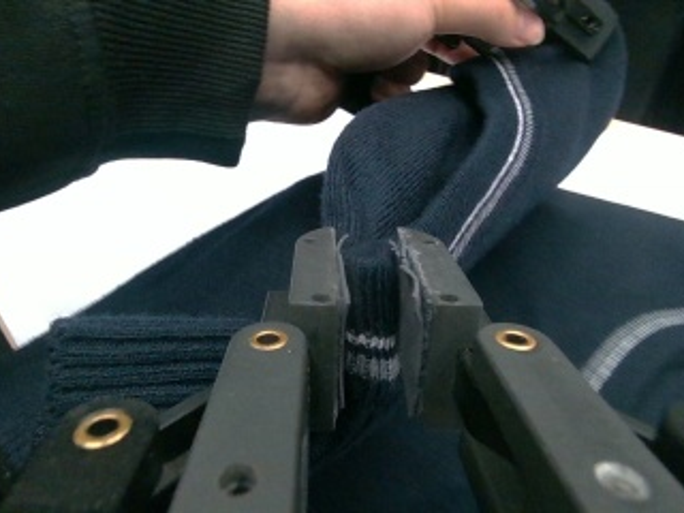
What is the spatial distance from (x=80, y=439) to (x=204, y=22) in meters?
0.13

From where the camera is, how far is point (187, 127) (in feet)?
0.52

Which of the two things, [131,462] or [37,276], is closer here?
[131,462]

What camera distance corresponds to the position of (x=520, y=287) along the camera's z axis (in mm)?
249

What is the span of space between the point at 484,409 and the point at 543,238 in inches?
9.13

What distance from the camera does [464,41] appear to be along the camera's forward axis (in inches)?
8.95

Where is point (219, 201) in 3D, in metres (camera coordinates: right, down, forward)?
(-0.088, -0.039, 0.329)

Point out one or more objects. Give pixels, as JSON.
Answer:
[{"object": "garment", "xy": [473, 161]}]

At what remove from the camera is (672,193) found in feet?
1.17

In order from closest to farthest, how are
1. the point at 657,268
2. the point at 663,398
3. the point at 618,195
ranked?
1. the point at 663,398
2. the point at 657,268
3. the point at 618,195

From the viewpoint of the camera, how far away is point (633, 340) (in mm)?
221

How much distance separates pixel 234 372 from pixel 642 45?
1770 mm

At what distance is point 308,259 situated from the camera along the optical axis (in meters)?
0.10

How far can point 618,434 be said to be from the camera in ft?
0.18

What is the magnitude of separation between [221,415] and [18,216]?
332 mm

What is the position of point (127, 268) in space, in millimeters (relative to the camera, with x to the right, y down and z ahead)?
(-128, 7, 272)

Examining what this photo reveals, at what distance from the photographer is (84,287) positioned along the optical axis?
0.853 ft

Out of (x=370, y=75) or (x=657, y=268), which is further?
(x=657, y=268)
